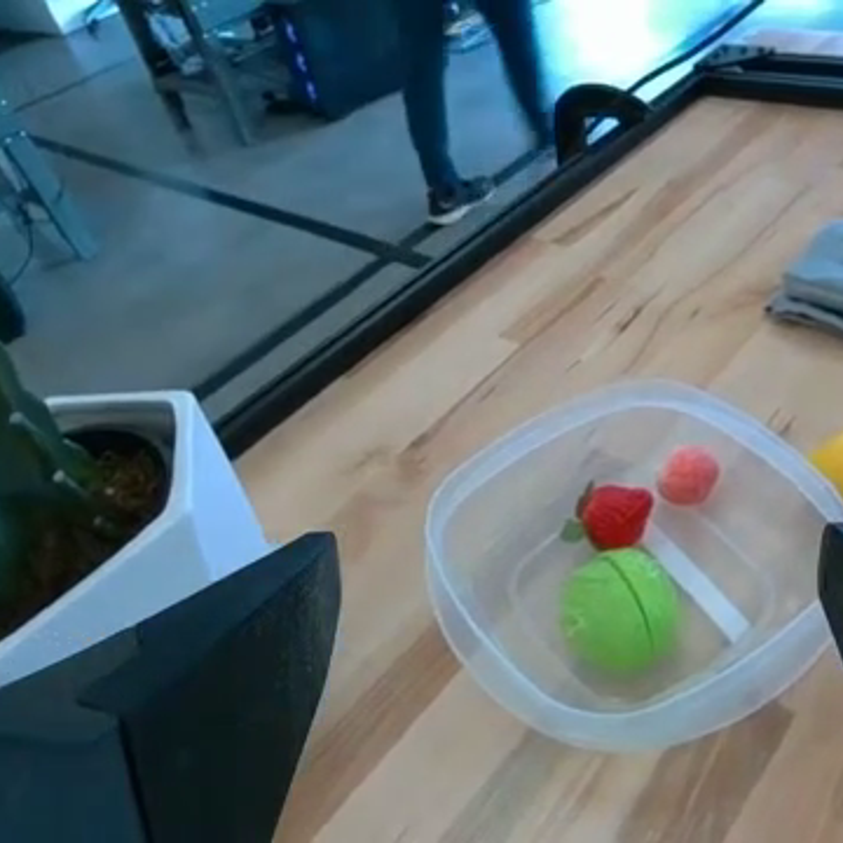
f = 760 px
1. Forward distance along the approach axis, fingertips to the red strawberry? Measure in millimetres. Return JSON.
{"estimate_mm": 233}
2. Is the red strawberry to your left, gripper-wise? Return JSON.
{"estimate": false}
